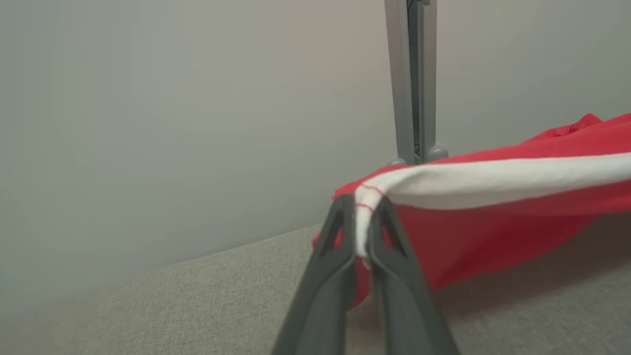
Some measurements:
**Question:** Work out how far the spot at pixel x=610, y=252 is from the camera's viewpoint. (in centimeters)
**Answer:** 20.2cm

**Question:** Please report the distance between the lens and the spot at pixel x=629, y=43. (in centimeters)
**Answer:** 47.8cm

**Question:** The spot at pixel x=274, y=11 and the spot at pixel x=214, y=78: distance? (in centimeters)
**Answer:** 11.5cm

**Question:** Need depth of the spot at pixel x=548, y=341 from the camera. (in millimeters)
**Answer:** 166mm

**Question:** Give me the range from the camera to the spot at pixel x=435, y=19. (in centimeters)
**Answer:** 45.7cm

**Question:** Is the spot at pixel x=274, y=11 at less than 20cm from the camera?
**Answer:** No

